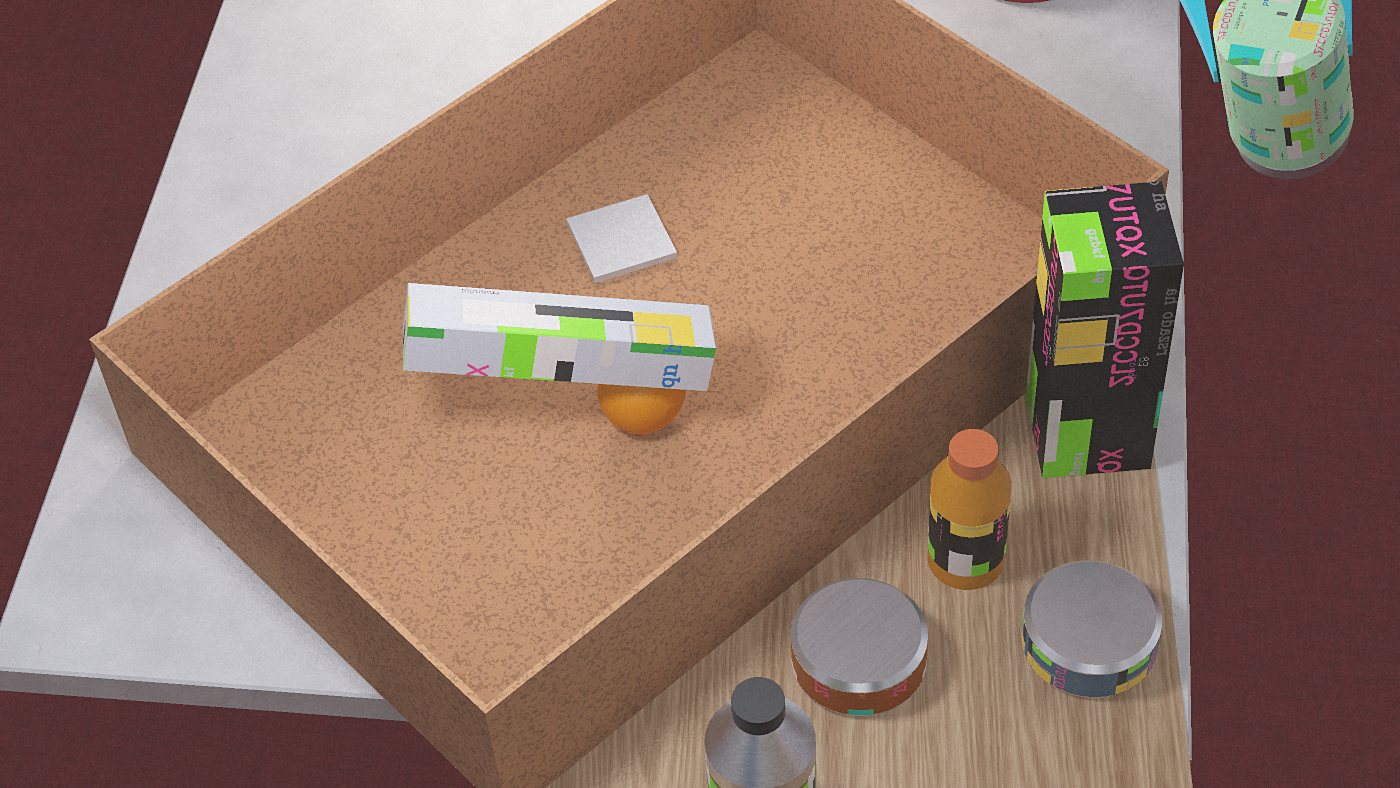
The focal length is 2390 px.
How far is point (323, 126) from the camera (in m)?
1.839
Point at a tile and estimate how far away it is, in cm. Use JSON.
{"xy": [621, 238], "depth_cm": 173.5}
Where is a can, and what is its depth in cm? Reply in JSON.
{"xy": [1091, 628], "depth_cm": 147.3}
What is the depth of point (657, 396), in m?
1.586
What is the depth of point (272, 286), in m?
1.641
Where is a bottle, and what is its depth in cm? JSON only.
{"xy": [969, 513], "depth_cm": 147.5}
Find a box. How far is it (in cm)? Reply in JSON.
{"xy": [1102, 327], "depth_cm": 147.5}
